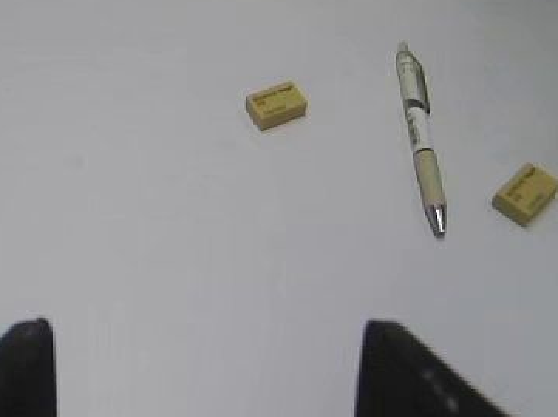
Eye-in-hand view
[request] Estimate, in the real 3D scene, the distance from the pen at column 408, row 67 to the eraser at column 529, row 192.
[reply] around 4 in
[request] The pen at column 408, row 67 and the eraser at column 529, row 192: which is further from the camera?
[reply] the pen
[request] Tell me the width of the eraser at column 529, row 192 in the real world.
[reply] around 1 in
